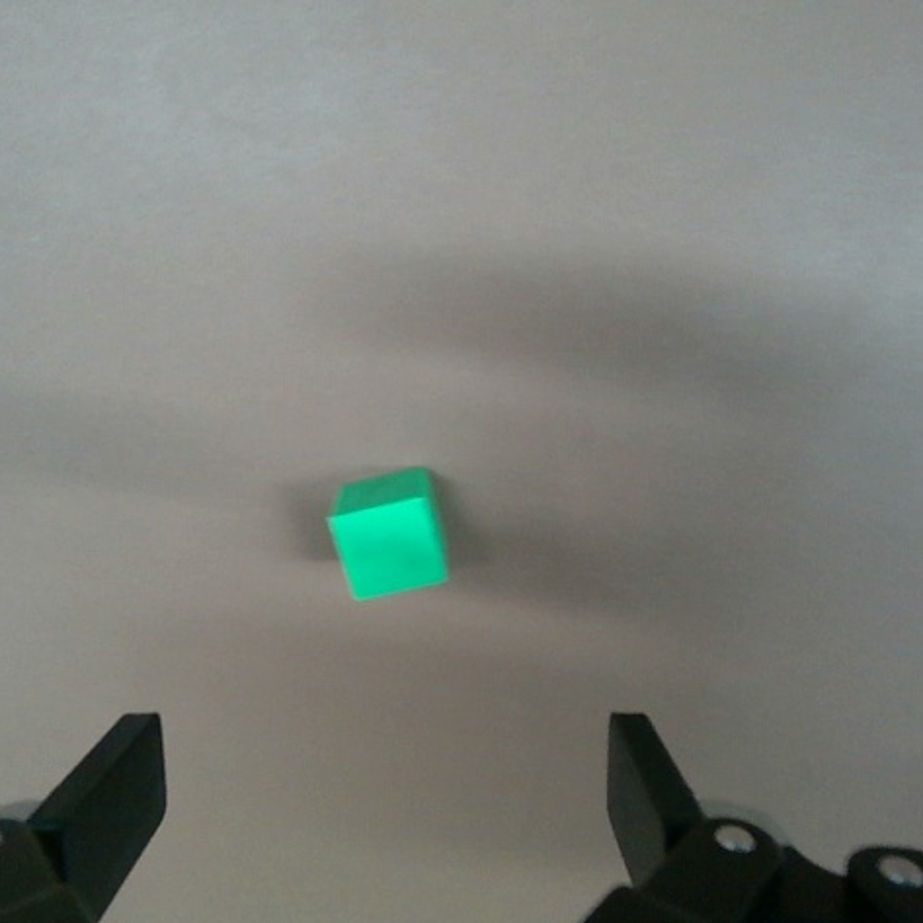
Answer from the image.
[request] Operator here: in the gripper camera, should I jog up or down to aim at the small bright green cube?
A. down
B. up
[reply] B
[request] If the gripper moves 6.3 centimetres in the direction it points, is it still short of the small bright green cube, or not?
A. Yes
B. No
[reply] A
